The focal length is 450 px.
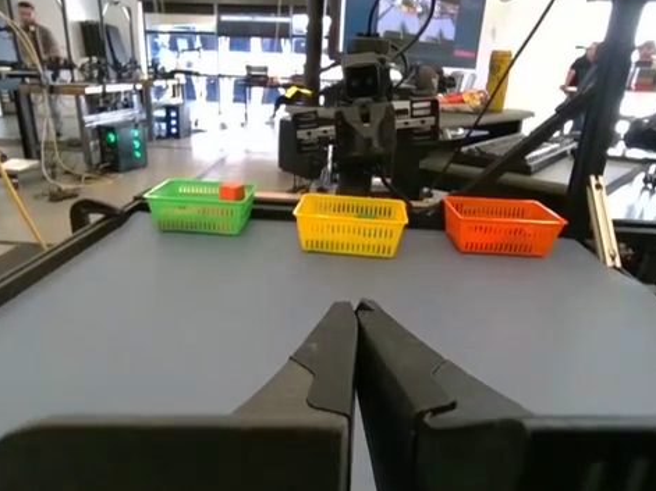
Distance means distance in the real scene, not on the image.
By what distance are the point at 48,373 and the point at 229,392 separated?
0.151 metres

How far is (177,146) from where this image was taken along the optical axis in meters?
4.786

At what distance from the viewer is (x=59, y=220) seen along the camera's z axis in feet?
10.629

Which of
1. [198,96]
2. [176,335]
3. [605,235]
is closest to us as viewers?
[176,335]

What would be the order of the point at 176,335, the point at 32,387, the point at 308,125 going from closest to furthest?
the point at 32,387 → the point at 176,335 → the point at 308,125

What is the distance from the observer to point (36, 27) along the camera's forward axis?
3.625 meters

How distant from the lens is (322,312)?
1.559ft

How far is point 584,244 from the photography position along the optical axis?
0.720 metres

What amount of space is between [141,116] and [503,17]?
323.7 centimetres

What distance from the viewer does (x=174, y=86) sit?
4459mm

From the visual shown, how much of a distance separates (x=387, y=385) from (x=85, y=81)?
4.560m

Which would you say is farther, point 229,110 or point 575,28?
point 229,110

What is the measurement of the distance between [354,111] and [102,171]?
4.339 meters

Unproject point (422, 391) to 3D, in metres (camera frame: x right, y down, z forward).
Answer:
(0.013, 0.021, 0.065)

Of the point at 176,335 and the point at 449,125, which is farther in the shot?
the point at 449,125

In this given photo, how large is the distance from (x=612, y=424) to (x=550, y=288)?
0.577 meters

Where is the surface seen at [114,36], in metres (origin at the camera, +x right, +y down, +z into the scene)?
(-1.862, -1.821, 3.856)

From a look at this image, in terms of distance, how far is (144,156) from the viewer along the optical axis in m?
4.320

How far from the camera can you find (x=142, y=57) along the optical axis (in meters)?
4.177

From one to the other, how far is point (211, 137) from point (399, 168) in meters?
4.335

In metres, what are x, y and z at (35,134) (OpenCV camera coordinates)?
(-2.845, -1.082, 4.253)

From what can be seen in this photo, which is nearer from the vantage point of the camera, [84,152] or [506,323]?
[506,323]

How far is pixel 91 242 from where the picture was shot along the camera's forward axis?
0.615 meters
